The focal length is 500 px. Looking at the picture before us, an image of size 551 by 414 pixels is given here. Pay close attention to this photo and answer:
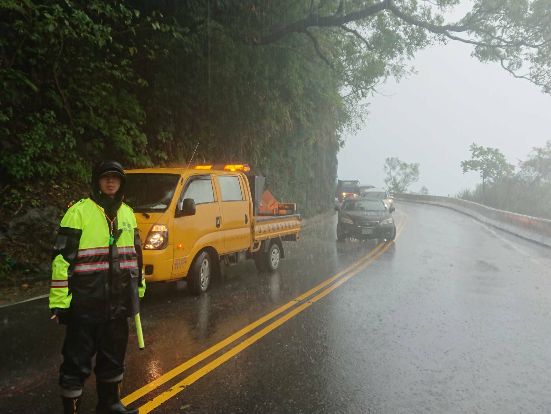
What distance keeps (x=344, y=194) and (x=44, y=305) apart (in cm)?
3006

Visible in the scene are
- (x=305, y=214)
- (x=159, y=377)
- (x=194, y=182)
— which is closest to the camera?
(x=159, y=377)

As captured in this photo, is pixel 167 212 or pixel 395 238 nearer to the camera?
pixel 167 212

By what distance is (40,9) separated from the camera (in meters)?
10.2

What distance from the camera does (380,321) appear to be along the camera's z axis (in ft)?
22.6

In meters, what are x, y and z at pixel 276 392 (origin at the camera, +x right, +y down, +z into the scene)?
(0.01, 1.64, 4.43)

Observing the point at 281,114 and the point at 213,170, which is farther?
the point at 281,114

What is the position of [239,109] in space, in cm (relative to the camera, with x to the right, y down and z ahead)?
(-113, -307, 1578)

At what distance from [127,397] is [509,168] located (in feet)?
230

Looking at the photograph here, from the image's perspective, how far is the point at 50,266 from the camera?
971 centimetres

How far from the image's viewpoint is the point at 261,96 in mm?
16078

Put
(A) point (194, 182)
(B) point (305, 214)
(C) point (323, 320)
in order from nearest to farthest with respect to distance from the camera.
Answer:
(C) point (323, 320) → (A) point (194, 182) → (B) point (305, 214)

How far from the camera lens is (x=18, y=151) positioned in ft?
33.2

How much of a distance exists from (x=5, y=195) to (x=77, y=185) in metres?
1.78

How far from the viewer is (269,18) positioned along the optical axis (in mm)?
14703

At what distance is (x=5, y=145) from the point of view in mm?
10211

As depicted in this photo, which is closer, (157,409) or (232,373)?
(157,409)

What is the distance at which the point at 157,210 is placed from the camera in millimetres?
7734

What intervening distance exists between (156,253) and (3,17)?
691 cm

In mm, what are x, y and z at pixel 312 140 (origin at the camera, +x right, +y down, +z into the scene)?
(1974, -3538, 26688)

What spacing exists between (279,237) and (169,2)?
7.07m

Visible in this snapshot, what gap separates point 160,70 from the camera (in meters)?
13.8

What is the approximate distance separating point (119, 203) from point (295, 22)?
1244 cm
